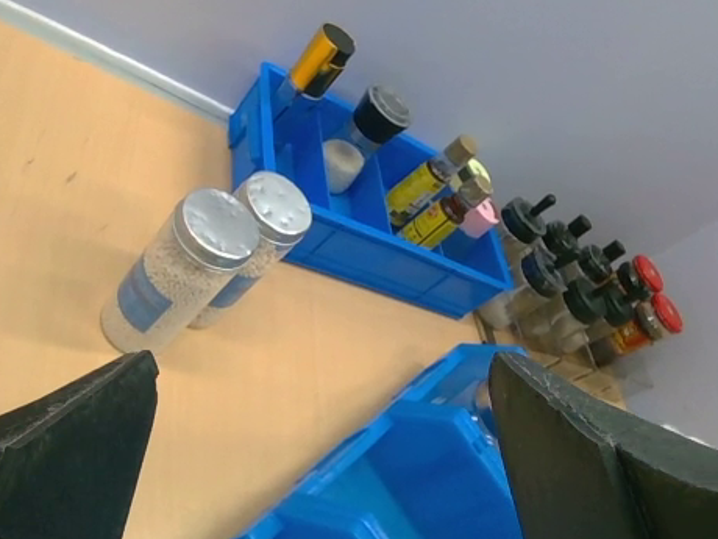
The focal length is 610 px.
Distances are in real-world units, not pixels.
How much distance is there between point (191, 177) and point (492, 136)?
401 millimetres

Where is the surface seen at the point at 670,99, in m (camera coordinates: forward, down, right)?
(0.785, -0.215, 0.394)

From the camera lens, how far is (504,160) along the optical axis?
84.2 cm

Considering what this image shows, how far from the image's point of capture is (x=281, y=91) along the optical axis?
2.078ft

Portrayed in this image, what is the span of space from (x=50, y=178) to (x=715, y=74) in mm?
759

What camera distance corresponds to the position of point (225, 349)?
0.532 meters

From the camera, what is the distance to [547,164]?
2.814ft

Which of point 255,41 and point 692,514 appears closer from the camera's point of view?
point 692,514

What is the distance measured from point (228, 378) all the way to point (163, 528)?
0.137m

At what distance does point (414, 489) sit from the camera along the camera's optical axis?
0.543 metres

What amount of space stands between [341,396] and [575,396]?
19.40 inches

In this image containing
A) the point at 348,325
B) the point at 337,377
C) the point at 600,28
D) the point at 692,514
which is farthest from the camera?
the point at 600,28

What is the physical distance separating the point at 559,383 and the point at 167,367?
16.57 inches

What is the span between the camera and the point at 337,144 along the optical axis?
72.2cm

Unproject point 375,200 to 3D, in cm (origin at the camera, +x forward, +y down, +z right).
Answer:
(73.2, -8.1, 1.9)

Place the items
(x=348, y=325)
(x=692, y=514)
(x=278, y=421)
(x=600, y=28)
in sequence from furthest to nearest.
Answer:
(x=600, y=28), (x=348, y=325), (x=278, y=421), (x=692, y=514)

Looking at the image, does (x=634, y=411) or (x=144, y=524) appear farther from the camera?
(x=634, y=411)

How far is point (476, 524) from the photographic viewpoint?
0.515 m

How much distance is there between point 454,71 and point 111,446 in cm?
67.8

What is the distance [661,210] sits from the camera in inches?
37.75

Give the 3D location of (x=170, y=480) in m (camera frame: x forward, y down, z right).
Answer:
(0.438, 0.155, -0.138)

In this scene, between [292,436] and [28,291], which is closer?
[28,291]

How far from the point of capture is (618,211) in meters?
0.953
